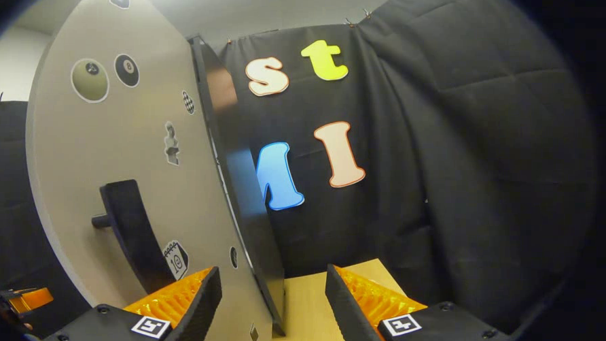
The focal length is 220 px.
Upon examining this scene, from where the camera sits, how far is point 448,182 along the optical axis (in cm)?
71.2

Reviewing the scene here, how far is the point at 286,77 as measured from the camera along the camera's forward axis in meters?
0.922

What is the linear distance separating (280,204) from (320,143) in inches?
13.29

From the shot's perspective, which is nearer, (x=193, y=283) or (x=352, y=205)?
(x=193, y=283)

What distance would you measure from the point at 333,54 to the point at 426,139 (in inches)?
25.36

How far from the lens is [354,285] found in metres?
0.110

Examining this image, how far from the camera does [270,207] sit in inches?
34.22

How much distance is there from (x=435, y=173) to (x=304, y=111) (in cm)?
62.8

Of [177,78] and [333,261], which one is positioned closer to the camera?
[177,78]

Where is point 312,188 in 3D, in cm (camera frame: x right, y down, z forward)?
(4.2, 8.7, 90.6)

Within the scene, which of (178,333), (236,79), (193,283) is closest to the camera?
(178,333)

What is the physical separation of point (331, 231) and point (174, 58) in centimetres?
89.1

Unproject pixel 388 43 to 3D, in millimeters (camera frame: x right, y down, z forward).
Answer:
(435, -688, 819)

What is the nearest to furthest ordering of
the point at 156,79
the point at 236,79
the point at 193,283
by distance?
1. the point at 193,283
2. the point at 156,79
3. the point at 236,79

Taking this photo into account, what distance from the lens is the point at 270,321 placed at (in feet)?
1.276

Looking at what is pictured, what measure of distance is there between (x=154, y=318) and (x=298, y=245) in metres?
0.882

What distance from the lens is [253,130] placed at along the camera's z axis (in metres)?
0.873

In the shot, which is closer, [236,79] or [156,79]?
[156,79]

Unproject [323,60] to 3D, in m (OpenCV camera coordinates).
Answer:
(0.122, -0.621, 0.955)

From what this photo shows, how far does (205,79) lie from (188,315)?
42.0 cm

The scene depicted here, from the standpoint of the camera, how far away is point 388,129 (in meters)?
0.898

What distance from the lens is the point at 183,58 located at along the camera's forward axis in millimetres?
315

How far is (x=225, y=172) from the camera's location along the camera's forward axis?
1.212 feet
